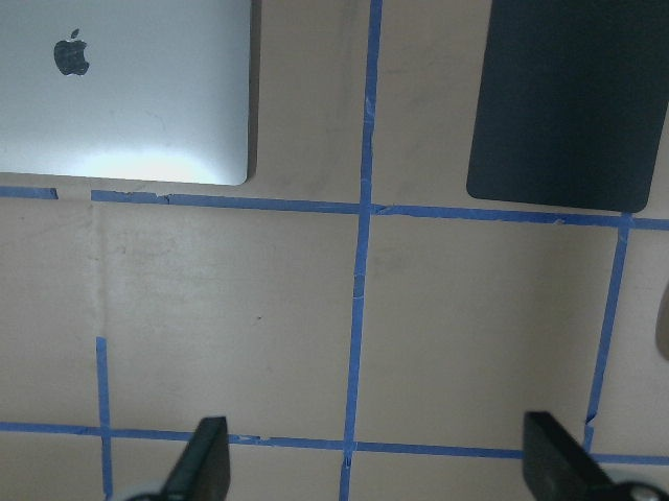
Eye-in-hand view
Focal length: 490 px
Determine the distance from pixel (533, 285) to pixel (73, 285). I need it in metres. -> It comes to 0.430 metres.
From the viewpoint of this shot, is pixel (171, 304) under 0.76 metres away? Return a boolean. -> true
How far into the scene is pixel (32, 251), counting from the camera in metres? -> 0.450 metres.
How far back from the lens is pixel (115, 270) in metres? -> I'd estimate 0.453 metres.
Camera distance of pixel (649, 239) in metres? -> 0.443 metres or so.
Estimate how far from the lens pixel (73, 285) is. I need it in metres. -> Roughly 0.456 metres.
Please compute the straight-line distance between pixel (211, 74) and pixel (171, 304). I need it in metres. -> About 0.212 metres apart.
